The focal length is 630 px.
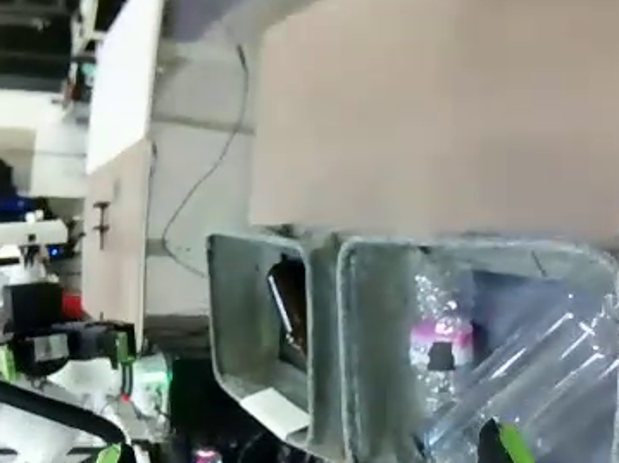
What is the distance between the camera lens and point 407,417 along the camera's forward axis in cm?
64.3

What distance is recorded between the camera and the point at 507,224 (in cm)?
58.3

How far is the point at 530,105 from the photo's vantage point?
557 mm

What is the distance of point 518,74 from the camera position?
0.576m

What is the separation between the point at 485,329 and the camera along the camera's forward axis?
0.568 meters

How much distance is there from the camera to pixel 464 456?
0.574 metres

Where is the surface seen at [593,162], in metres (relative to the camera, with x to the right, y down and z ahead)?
(0.232, -0.061, 0.480)

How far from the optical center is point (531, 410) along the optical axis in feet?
1.652

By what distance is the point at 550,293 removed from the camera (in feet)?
1.637

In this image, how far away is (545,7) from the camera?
53.5 cm

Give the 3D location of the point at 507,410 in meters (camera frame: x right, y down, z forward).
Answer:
(0.179, 0.156, 0.528)
